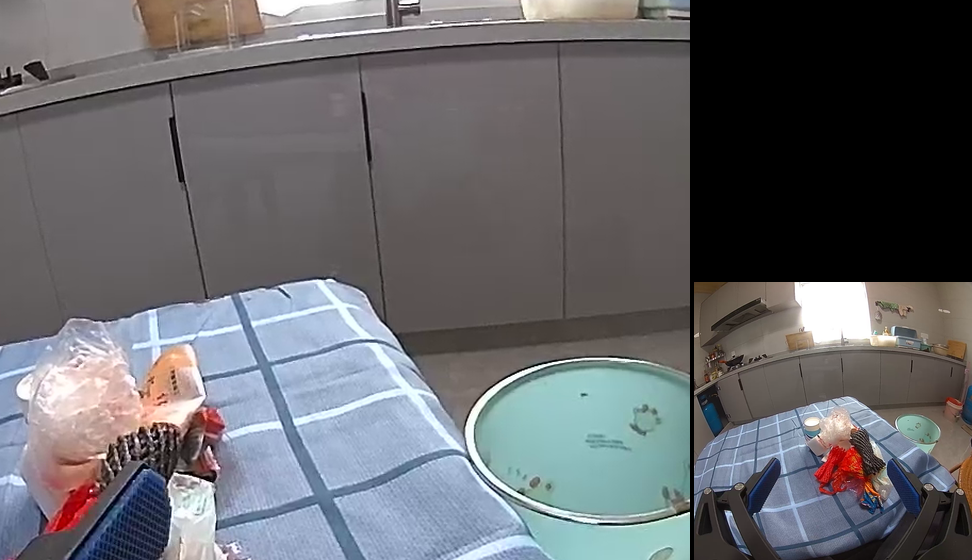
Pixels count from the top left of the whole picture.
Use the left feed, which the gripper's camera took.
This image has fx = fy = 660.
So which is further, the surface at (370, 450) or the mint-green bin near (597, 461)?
the mint-green bin near (597, 461)

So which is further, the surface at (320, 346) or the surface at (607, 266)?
the surface at (607, 266)

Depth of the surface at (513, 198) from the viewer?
141 cm

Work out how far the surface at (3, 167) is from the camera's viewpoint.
149 cm

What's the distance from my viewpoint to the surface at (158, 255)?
153 cm

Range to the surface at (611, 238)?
142 cm

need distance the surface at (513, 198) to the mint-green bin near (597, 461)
91 cm

